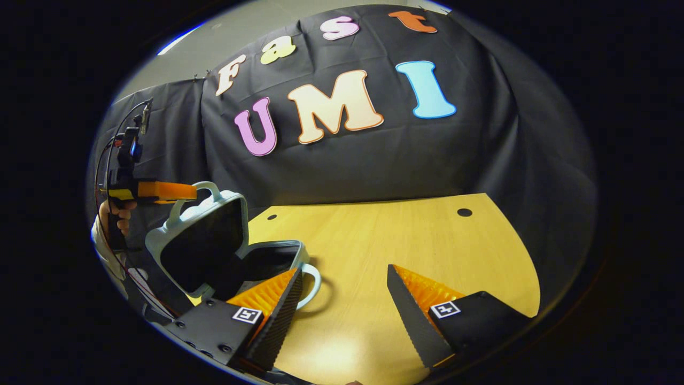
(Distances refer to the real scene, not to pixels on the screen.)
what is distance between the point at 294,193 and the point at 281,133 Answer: 33.1 cm
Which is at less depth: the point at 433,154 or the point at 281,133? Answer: the point at 433,154
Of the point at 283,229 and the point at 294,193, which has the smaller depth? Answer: the point at 283,229
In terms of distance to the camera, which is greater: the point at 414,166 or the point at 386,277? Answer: the point at 414,166
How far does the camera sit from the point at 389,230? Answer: 52.1 cm
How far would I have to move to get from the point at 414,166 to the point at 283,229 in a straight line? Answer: 61.2 cm
